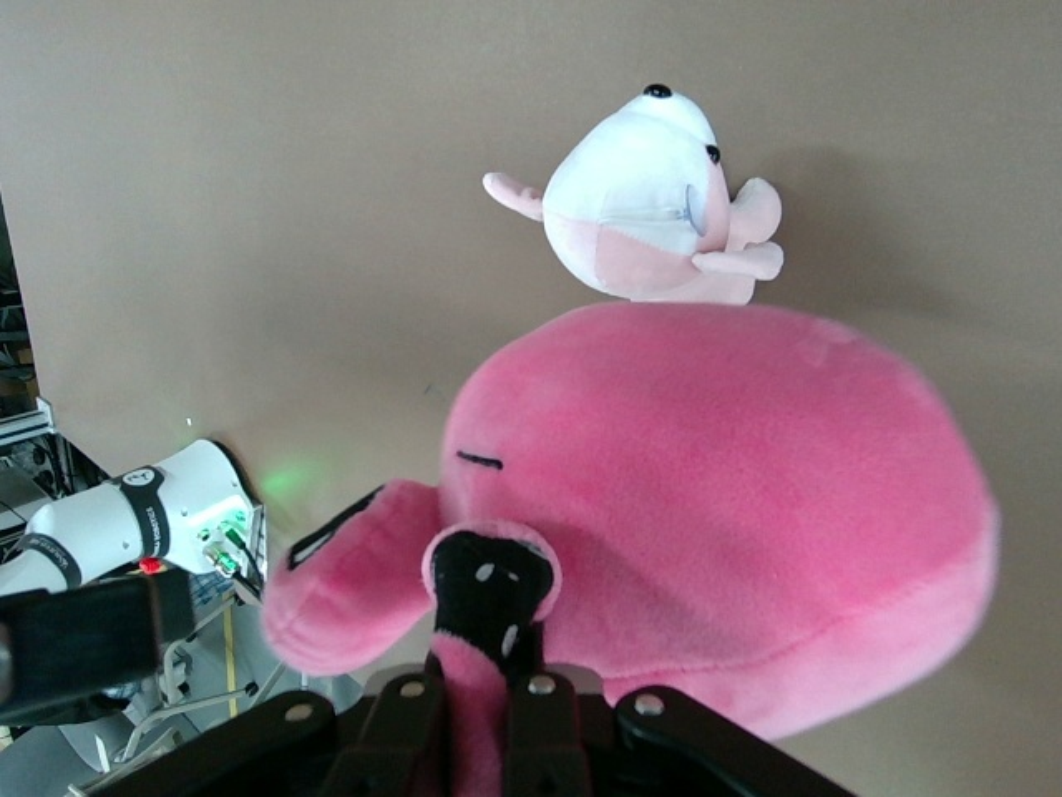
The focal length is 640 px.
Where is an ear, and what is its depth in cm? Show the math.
Location: (344, 593)
Edges: (272, 644), (438, 530)
Size in the image = √((438 - 272)² + (644 - 530)²) = 201 px
Real size ≈ 4.8 cm
Distance from the camera = focal length × real size / size in the image = 640 × 4.8 / 201 = 15.3 cm
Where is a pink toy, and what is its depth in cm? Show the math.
Location: (636, 211)
Edges: (576, 276), (716, 145)
Size in the image = √((716 - 576)² + (276 - 145)²) = 192 px
Real size ≈ 9.9 cm
Distance from the camera = focal length × real size / size in the image = 640 × 9.9 / 192 = 33.0 cm
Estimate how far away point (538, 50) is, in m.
0.51
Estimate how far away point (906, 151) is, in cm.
39.2
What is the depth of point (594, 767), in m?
0.10
